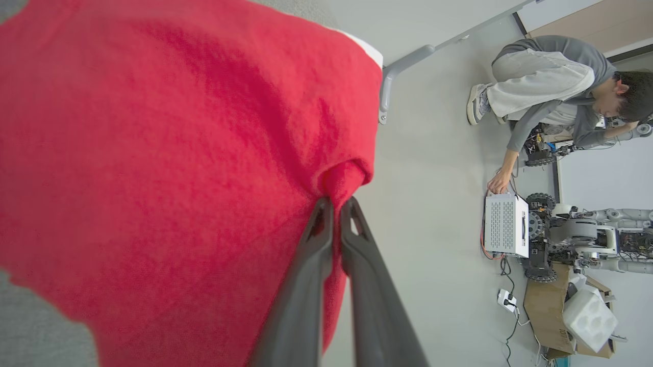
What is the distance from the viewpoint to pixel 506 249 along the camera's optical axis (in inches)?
53.90

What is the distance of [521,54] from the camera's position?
1379mm

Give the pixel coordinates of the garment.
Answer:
[179, 179]

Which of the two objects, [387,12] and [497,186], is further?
[497,186]

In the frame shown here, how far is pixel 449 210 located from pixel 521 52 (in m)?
1.01

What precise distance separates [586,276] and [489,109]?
1746mm

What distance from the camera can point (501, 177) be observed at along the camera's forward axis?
4.708ft

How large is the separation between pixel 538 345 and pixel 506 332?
74.7 cm

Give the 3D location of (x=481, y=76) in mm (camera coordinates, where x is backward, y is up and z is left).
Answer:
(-1714, 733, -1083)

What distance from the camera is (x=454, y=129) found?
138.7 cm

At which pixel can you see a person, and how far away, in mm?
(551, 86), 1242 mm

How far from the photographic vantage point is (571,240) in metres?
1.54

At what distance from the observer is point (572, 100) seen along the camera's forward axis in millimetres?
1409

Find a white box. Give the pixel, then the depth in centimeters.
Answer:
(505, 224), 138.3 centimeters

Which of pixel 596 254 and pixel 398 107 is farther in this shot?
pixel 596 254

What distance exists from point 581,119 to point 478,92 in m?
0.65

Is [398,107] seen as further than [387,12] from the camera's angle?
Yes

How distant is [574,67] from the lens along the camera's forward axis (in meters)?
1.17

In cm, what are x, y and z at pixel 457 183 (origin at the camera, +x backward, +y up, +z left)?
(-135.1, -0.7, -71.4)

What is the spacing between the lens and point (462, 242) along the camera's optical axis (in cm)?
132.9
